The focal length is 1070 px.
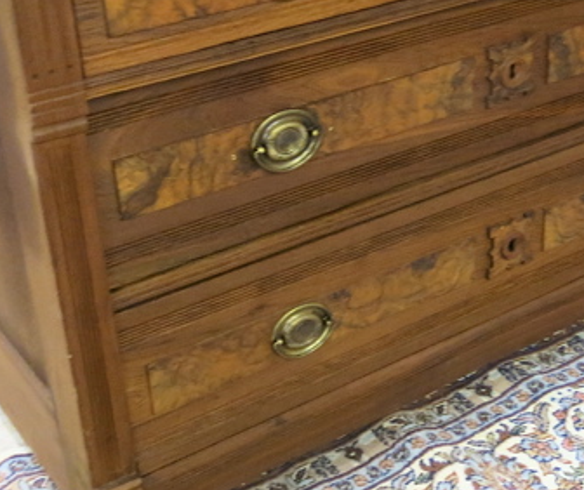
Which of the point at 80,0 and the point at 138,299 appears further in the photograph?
the point at 138,299

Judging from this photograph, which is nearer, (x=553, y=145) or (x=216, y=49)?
(x=216, y=49)

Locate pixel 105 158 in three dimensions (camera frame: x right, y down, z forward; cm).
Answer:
(-20, -9, 118)

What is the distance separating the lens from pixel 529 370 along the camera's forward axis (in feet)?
5.75

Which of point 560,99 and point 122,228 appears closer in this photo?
point 122,228

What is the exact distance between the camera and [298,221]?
136cm

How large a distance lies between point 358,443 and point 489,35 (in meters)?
0.64

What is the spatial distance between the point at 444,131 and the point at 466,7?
0.17m

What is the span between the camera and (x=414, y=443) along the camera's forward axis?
1625 millimetres

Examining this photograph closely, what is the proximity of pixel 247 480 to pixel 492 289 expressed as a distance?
47 centimetres

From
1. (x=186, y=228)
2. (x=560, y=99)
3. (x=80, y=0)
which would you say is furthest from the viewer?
(x=560, y=99)

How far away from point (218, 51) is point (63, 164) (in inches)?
8.1

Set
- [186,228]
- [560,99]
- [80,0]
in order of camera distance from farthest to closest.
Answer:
1. [560,99]
2. [186,228]
3. [80,0]

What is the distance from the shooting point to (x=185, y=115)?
3.96 feet

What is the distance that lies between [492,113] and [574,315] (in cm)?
46

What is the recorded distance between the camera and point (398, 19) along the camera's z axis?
51.1 inches

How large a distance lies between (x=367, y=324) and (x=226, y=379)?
227mm

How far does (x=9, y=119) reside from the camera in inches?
45.7

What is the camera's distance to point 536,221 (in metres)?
1.63

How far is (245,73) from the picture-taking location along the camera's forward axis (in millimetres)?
1225

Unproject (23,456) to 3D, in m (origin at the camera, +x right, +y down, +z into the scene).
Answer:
(-0.40, 0.31, 1.66)

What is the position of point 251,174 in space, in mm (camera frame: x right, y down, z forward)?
(-49, -85, 1289)

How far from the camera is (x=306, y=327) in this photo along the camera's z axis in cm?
144
